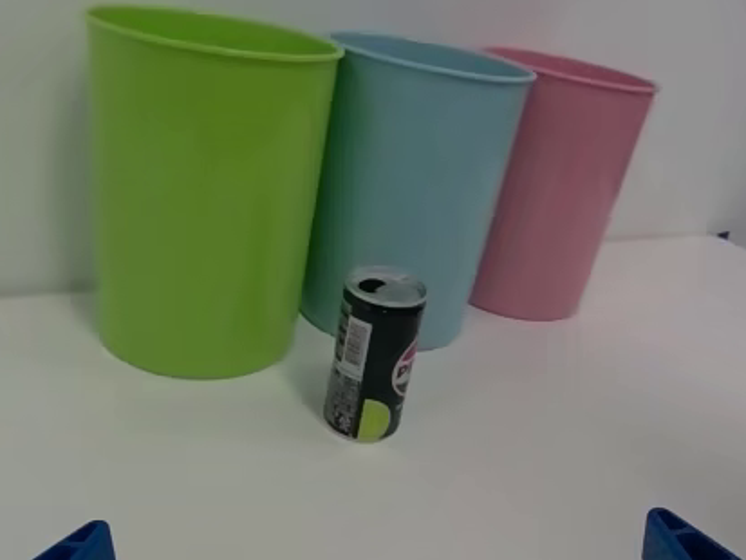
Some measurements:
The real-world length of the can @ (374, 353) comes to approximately 11.1 centimetres.
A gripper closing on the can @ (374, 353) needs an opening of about 5.0 centimetres.
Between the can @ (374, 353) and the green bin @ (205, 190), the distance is 14.2 centimetres.
